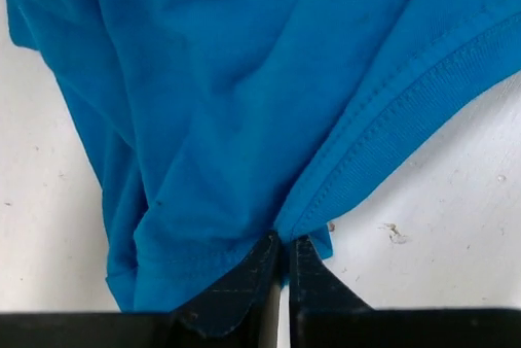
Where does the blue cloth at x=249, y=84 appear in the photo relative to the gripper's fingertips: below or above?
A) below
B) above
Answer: B
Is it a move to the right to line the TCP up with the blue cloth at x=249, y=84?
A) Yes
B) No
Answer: B
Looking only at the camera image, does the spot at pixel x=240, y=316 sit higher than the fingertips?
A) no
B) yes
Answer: A
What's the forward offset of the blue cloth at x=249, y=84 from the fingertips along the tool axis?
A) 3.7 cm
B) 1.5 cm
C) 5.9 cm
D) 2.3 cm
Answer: A
